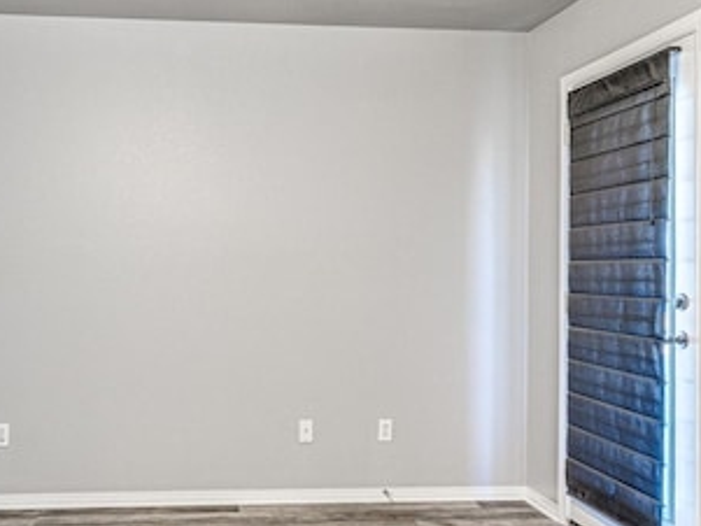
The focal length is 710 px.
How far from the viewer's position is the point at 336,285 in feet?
12.6

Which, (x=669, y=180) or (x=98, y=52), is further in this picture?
(x=98, y=52)

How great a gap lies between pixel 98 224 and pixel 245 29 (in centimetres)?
129

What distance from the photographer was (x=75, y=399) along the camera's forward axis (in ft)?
11.5

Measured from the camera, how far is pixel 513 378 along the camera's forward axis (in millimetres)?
4085

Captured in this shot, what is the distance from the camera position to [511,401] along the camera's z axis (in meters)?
4.08

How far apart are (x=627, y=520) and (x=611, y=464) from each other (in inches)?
9.3

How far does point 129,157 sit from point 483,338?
7.02 feet

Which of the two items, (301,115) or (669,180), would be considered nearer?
(669,180)

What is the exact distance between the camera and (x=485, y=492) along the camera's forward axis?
3993 millimetres

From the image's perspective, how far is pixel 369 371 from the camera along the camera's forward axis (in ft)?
12.7

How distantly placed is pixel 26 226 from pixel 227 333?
118 centimetres

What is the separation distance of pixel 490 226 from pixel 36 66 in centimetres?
256

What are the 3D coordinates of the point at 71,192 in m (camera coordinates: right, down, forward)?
(-1.45, -0.37, 3.52)

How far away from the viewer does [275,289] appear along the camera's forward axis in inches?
149

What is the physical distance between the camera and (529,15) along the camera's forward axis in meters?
3.84

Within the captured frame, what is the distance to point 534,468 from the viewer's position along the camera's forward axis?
13.1ft

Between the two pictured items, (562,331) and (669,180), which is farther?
(562,331)

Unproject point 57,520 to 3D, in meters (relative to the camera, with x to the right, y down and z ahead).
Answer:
(-1.44, 1.27, 3.29)

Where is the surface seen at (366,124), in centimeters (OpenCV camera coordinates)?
(6, -74, 391)

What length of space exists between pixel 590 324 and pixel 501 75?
1460 millimetres
